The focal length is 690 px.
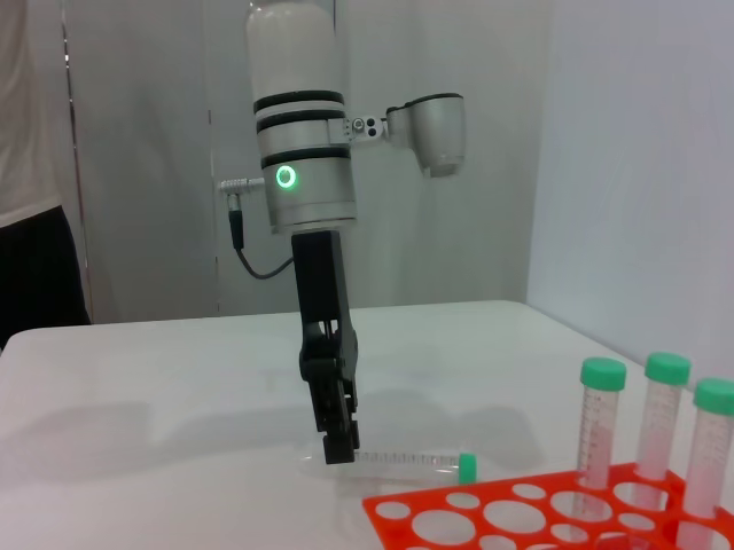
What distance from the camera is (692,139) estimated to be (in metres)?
0.63

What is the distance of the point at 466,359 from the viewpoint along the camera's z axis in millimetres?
706

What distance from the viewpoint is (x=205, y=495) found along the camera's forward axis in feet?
1.46

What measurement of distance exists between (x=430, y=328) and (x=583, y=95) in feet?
1.02

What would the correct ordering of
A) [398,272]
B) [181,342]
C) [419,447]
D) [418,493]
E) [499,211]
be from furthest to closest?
1. [398,272]
2. [499,211]
3. [181,342]
4. [419,447]
5. [418,493]

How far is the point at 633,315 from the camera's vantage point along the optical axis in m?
0.72

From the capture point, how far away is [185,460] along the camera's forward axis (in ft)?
1.59

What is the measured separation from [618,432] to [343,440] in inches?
10.64

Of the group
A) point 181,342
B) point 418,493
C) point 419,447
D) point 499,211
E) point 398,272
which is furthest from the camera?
point 398,272

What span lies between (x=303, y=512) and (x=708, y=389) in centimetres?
24.4

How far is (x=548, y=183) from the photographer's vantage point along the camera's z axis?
2.792ft

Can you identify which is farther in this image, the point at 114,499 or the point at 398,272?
the point at 398,272

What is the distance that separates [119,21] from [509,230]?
1268mm

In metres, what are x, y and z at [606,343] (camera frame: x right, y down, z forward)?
(0.255, 0.073, 0.769)

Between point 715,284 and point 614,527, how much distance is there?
0.36 m

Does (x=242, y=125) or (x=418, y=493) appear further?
(x=242, y=125)

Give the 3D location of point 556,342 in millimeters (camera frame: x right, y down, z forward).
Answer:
(202, 73, 774)

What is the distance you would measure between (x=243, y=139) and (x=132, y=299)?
0.56 m

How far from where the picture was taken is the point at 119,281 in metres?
1.98

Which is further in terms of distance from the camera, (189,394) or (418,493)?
(189,394)

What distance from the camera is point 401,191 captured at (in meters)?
1.51

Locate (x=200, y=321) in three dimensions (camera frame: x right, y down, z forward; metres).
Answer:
(-0.193, 0.049, 0.771)

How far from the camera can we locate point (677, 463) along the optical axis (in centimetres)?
49.7
